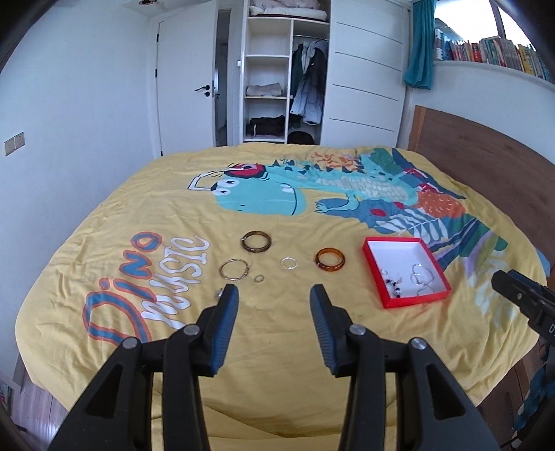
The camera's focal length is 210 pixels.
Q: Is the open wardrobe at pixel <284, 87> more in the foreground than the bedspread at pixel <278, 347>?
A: nope
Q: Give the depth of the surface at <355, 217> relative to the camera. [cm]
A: 66.2 centimeters
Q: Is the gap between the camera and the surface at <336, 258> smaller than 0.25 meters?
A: nope
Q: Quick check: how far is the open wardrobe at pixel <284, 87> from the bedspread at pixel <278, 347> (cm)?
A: 188.8 centimeters
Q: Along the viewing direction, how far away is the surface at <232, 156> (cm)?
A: 112.0 centimeters
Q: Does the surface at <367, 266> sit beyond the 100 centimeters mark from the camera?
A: nope
